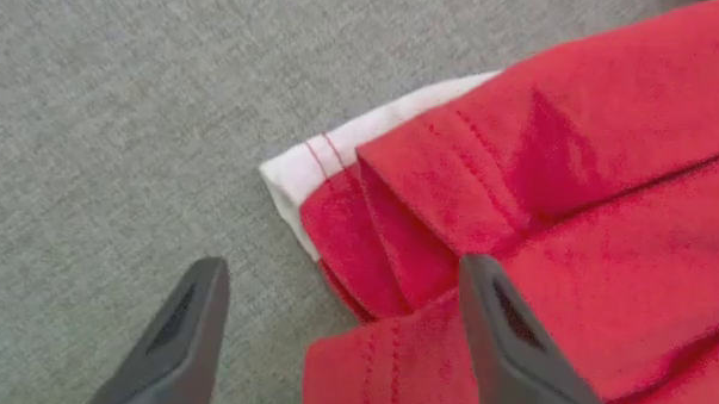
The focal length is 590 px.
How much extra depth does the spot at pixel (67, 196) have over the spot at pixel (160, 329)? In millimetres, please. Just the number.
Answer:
40
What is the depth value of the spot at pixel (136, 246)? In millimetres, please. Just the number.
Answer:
127
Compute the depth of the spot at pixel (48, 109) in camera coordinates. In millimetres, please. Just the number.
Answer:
126
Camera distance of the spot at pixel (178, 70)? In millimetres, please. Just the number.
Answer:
134
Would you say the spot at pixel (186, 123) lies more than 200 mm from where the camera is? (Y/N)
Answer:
N.
